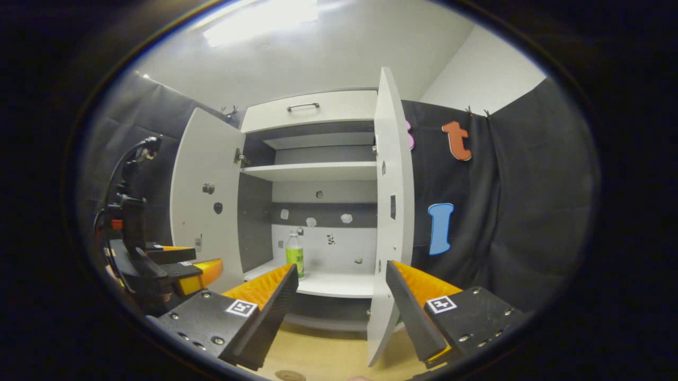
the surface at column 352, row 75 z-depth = 1.475 metres.
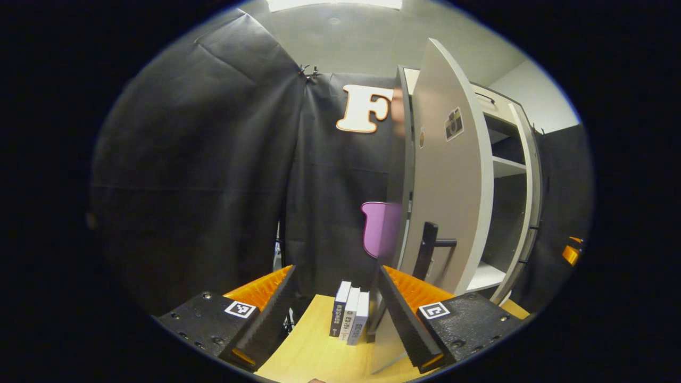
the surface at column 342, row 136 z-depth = 0.699 metres.
